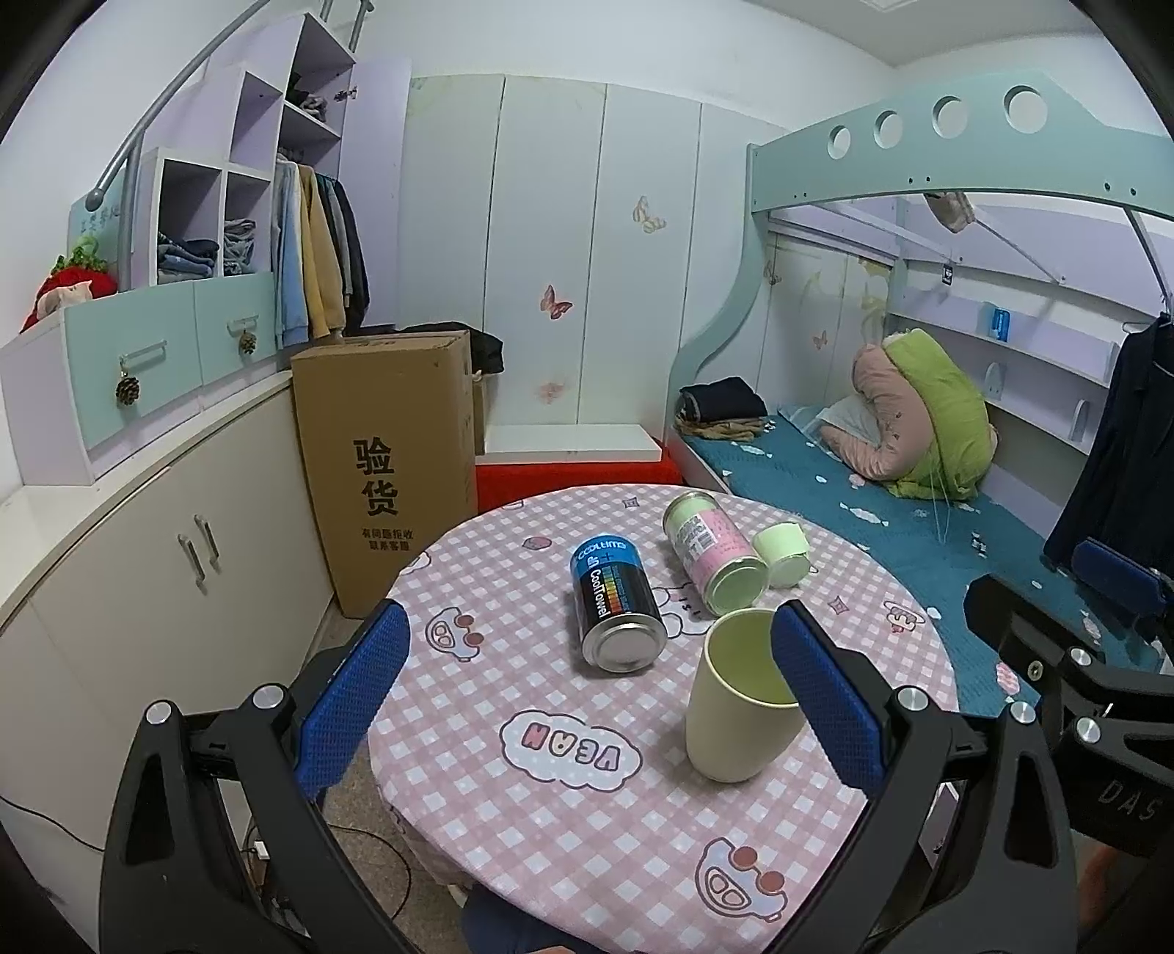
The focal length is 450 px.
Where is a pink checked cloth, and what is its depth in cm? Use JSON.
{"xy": [550, 792], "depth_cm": 23.9}
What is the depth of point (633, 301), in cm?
172.3
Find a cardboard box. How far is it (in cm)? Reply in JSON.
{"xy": [389, 462], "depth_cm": 109.8}
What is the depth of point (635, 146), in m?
1.44
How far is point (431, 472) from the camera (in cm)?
113.3
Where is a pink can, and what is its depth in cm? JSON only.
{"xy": [712, 561], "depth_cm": 39.3}
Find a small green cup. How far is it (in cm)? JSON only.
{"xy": [784, 550], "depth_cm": 42.5}
